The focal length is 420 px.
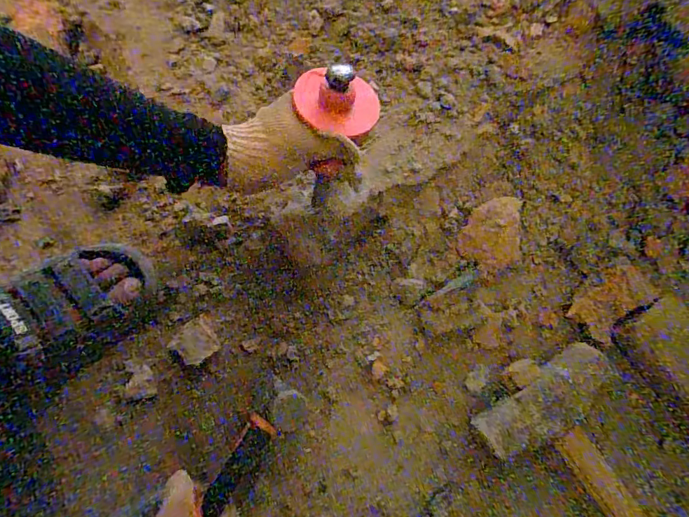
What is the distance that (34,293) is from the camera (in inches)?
17.74

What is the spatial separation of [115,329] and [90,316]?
0.029 m

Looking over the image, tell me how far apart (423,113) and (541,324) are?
294 mm

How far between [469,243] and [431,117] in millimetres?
165

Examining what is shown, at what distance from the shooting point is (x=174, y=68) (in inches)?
21.31

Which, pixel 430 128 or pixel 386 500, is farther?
pixel 430 128

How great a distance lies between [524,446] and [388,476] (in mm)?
149

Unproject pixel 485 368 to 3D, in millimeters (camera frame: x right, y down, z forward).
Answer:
(162, 127, 485)

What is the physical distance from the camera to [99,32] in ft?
1.798

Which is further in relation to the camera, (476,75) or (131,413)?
(476,75)

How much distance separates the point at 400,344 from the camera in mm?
503

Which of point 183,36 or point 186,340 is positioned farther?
point 183,36

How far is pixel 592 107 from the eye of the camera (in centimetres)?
56.5

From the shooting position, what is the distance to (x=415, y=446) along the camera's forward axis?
47.8 cm

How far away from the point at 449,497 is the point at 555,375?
0.174m

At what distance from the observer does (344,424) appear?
0.486 meters

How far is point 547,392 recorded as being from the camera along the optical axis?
441 mm

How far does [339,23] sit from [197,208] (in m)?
0.325

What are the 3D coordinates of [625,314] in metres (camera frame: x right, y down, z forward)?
(0.324, 0.065, 0.487)

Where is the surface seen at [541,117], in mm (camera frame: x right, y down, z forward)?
(258, -185, 553)

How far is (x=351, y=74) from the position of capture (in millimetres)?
356
